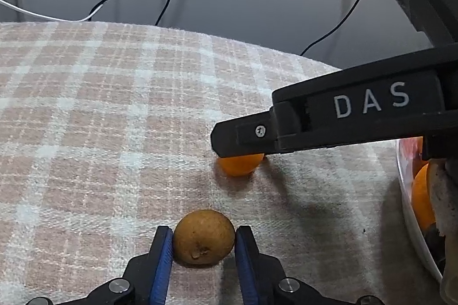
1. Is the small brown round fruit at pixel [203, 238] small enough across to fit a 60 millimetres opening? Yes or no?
yes
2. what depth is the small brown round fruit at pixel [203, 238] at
Looks like 11.2 centimetres.
